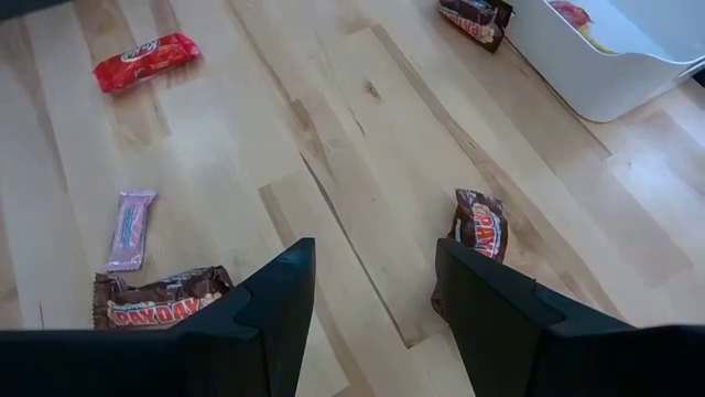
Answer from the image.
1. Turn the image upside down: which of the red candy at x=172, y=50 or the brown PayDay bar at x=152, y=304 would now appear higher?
The brown PayDay bar.
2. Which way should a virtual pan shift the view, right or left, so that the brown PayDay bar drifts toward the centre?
Left.
